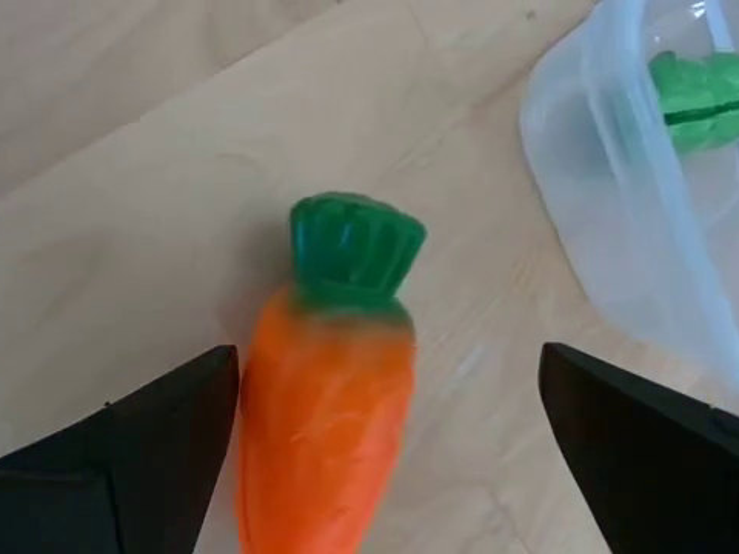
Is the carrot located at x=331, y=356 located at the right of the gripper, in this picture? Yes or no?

no

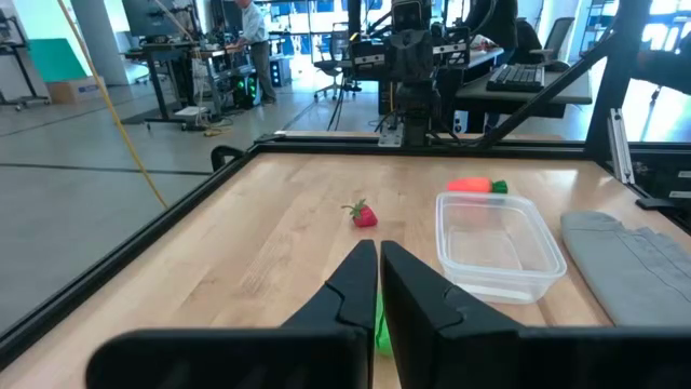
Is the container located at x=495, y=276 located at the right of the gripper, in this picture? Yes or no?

yes

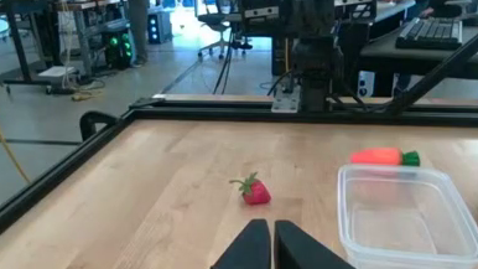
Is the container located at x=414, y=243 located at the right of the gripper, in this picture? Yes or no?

yes

